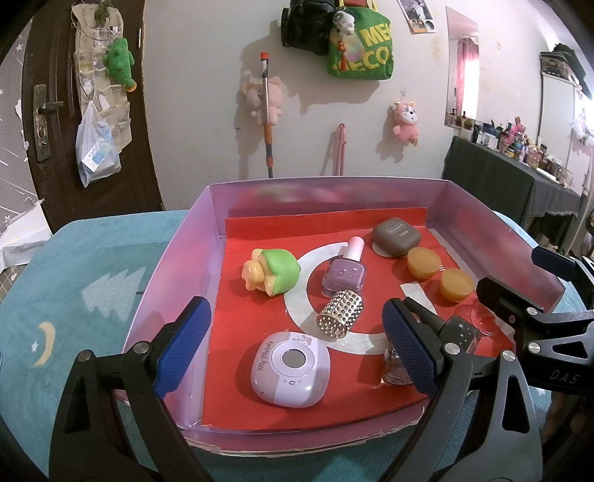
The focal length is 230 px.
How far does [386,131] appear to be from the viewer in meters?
1.109

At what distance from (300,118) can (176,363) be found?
3.869 ft

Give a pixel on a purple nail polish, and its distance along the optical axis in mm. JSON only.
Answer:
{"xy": [343, 276], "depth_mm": 186}

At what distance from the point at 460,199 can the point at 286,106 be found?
1.011 meters

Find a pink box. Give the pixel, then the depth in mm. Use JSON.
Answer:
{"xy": [175, 252], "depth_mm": 147}

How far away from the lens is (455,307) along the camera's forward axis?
168mm

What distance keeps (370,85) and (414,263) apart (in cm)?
114.5

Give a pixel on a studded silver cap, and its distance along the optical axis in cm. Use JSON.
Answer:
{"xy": [340, 315], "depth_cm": 14.9}

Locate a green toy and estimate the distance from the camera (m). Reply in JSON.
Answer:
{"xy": [273, 272], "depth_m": 0.179}

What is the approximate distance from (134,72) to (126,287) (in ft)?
3.965

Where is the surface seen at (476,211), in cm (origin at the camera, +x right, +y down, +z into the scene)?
(22.0, -3.1, 21.2)

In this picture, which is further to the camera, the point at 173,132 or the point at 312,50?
the point at 173,132

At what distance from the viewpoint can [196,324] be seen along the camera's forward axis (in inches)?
3.69

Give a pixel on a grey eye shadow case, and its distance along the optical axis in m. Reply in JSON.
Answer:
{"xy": [395, 237], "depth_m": 0.230}

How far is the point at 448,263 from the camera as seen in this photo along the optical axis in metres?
0.216

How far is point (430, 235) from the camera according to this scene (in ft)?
0.845

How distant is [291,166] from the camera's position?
1199mm

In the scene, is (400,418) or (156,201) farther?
(156,201)

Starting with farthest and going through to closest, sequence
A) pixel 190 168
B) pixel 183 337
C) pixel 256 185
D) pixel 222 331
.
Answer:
pixel 190 168, pixel 256 185, pixel 222 331, pixel 183 337

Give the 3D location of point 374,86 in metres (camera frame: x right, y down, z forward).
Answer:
(0.413, -0.784, 0.962)

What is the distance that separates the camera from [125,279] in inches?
7.98

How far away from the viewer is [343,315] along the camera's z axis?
15.0 centimetres

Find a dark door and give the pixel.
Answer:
(56, 111)
